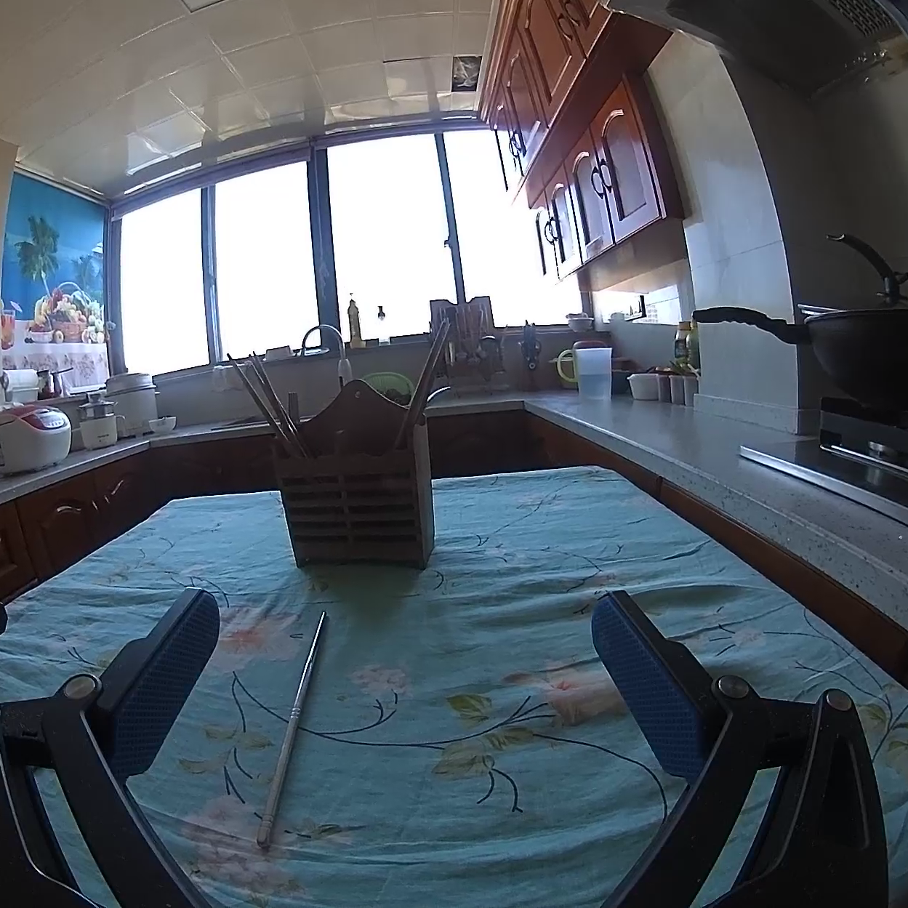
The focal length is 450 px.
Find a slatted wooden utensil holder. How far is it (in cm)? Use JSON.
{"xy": [358, 502], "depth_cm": 40.5}
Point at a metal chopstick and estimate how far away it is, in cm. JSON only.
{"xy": [306, 676], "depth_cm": 25.4}
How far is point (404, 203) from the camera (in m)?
1.886
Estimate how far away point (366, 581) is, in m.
0.387
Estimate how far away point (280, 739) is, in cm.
19.9
